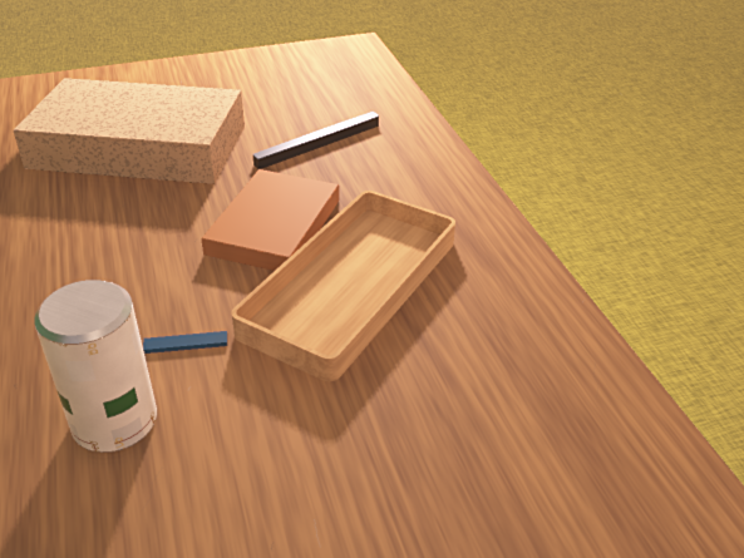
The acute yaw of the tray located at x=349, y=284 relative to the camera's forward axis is 30 degrees.
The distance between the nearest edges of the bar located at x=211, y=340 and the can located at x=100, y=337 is 4.3 cm.
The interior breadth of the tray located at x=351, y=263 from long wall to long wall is 10.1 cm.
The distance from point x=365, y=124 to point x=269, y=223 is 24.9 cm.
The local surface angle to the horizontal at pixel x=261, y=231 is 0 degrees.
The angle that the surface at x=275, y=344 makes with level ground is 89 degrees.
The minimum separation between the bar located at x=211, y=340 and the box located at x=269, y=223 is 9.5 cm.
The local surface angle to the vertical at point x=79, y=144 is 0 degrees.
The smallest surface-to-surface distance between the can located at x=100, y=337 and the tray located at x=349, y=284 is 9.3 cm.
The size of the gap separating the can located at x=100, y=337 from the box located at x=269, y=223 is 18.1 cm.
